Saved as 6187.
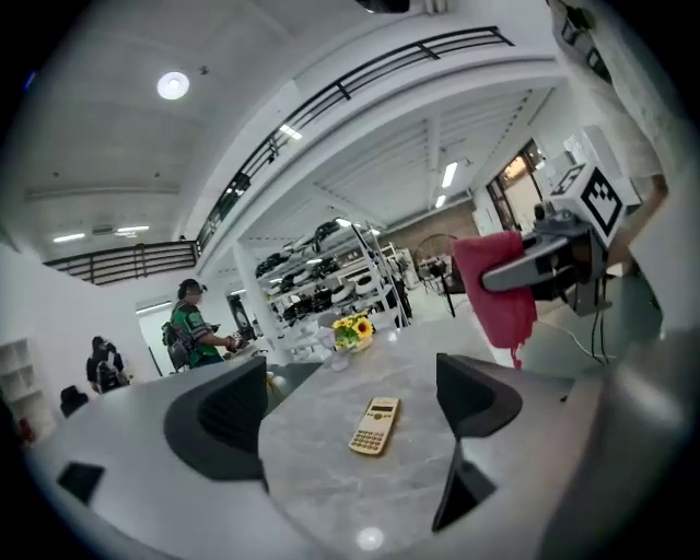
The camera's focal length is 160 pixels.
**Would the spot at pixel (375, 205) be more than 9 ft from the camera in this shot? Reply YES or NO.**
YES

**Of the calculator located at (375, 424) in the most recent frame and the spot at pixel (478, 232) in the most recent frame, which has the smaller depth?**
the calculator located at (375, 424) in the most recent frame

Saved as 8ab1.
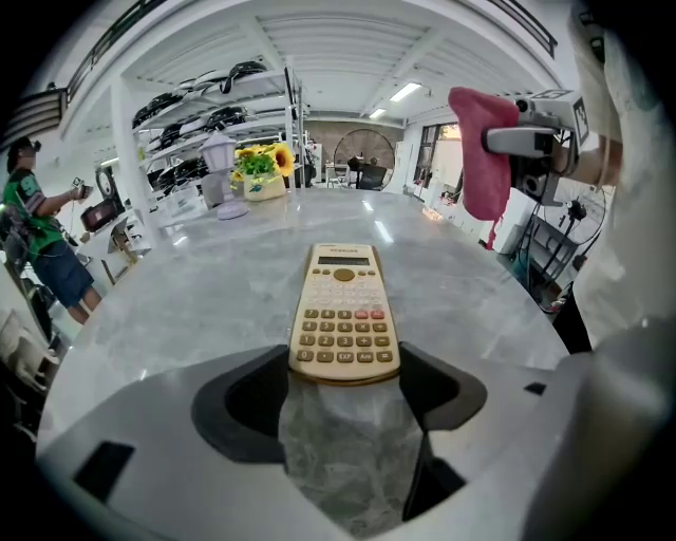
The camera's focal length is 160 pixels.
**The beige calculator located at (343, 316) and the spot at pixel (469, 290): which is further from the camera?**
the spot at pixel (469, 290)

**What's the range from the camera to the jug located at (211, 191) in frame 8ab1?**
2.9 ft

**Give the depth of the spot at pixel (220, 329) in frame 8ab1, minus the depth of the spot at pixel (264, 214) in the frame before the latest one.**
-6.8 ft

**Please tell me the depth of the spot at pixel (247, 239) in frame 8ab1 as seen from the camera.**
0.8 ft

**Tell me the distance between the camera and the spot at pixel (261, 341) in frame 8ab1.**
0.4 ft

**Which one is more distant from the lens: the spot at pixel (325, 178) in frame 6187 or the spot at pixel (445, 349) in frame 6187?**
the spot at pixel (325, 178) in frame 6187

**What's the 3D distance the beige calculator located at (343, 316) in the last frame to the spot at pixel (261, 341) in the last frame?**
0.2 ft

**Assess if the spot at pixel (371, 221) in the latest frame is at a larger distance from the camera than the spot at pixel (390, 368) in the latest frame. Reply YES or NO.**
YES

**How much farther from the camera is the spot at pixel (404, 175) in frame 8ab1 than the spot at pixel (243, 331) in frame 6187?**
10.2 ft

